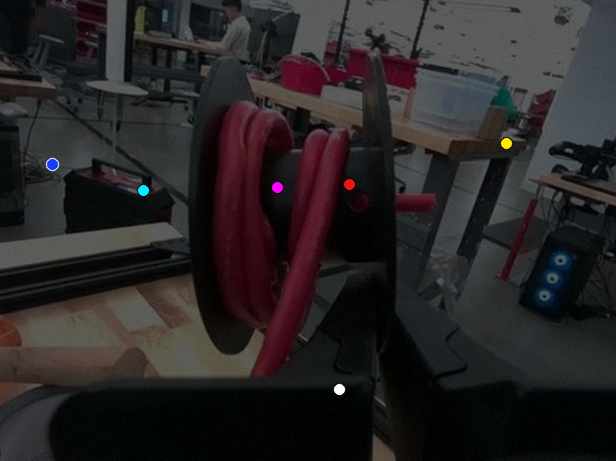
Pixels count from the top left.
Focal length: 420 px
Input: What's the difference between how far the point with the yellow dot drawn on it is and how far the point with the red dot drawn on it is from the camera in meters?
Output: 1.45 m
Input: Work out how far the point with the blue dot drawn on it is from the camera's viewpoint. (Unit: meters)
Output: 3.25 m
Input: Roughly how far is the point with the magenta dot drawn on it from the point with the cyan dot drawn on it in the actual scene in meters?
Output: 2.05 m
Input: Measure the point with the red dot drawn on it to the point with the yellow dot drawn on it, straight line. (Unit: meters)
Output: 1.67 m
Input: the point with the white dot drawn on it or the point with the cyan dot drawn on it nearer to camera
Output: the point with the white dot drawn on it
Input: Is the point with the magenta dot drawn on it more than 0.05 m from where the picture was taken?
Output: yep
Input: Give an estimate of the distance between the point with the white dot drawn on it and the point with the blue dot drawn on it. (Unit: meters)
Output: 3.79 m
